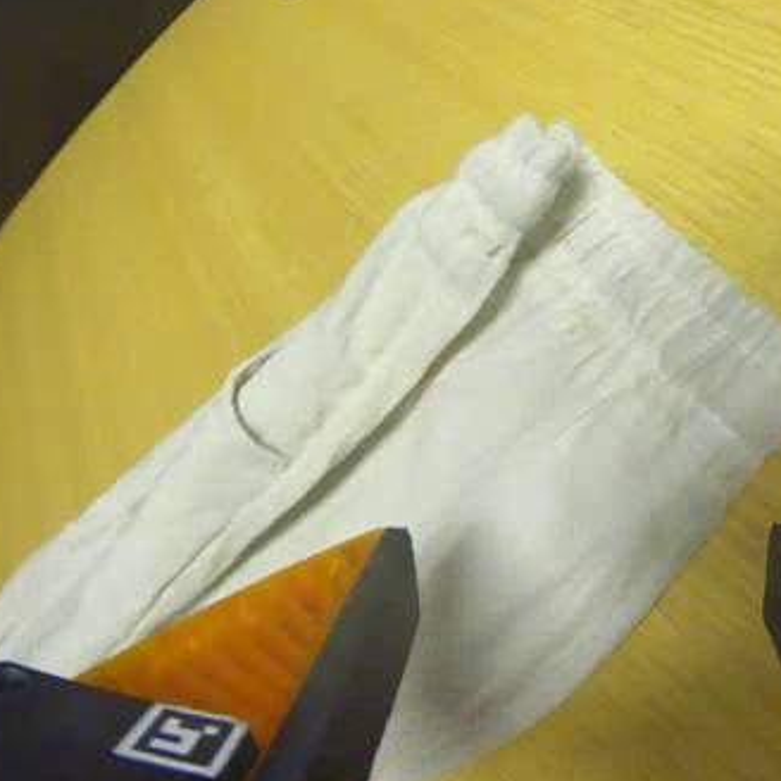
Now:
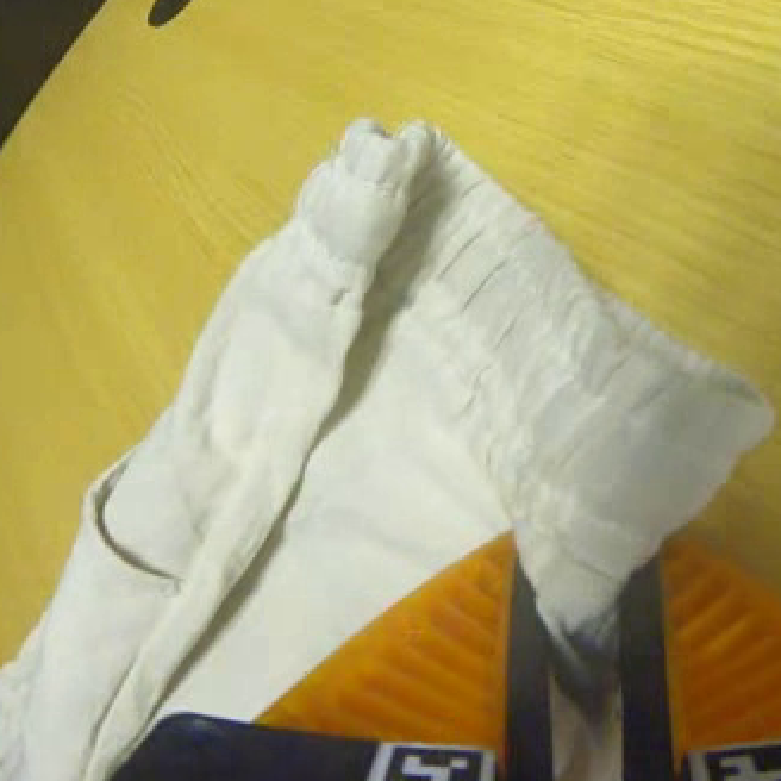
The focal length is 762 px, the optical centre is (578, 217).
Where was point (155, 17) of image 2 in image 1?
out of view
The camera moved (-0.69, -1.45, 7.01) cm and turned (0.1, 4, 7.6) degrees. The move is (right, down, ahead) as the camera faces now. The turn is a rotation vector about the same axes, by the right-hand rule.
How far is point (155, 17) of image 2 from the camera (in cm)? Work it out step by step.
Match in image 1: out of view, so can't triangulate
Depth ≈ 37.5 cm
